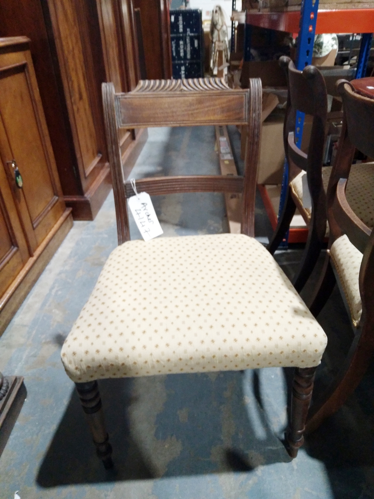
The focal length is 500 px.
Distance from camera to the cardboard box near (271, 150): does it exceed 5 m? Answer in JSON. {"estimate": false}
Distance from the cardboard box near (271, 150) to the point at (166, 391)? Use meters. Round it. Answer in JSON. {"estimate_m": 1.3}
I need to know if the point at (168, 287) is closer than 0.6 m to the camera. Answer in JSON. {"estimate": false}
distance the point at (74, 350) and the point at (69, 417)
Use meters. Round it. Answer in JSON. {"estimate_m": 0.4}
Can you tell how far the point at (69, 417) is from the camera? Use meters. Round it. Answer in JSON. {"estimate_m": 1.7}
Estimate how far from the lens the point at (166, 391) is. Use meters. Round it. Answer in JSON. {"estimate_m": 1.7}
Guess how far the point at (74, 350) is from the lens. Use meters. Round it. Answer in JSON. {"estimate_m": 1.4}
